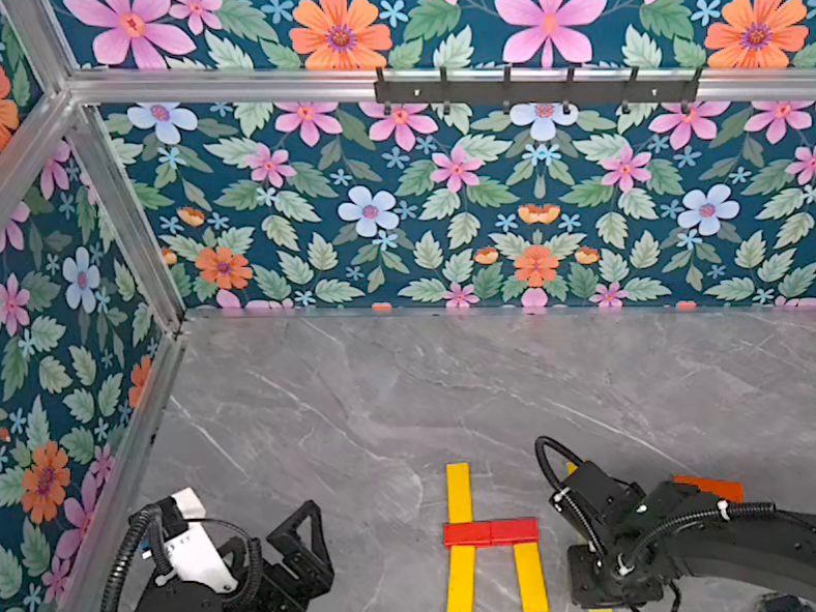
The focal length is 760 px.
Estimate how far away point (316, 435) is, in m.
1.082
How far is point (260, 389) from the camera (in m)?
1.140
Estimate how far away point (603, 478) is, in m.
0.759
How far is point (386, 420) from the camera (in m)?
1.095
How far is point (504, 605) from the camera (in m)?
0.921
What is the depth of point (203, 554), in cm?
60.5
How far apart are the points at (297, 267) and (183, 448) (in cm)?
32.8
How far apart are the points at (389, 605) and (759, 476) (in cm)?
52.1
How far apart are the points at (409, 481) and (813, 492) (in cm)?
54.5
